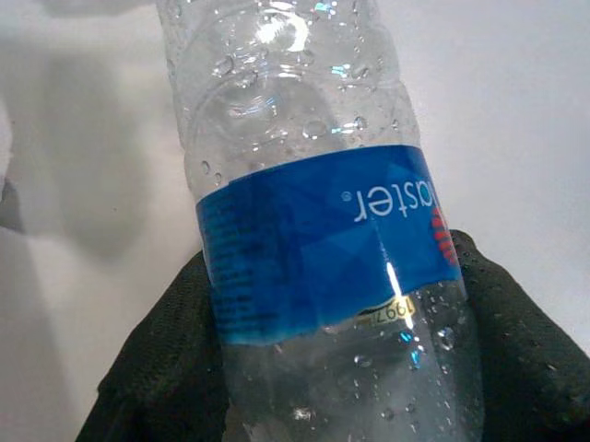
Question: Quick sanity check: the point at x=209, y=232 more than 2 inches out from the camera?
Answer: yep

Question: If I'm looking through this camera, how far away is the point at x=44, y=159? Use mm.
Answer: around 126 millimeters

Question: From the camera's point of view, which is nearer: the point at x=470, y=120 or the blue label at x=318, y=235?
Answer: the blue label at x=318, y=235

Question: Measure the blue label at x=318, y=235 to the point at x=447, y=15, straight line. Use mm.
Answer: around 125 millimeters

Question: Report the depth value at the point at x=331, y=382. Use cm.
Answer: around 6.4 centimeters

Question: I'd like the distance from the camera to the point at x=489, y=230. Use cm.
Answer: around 12.0 centimeters

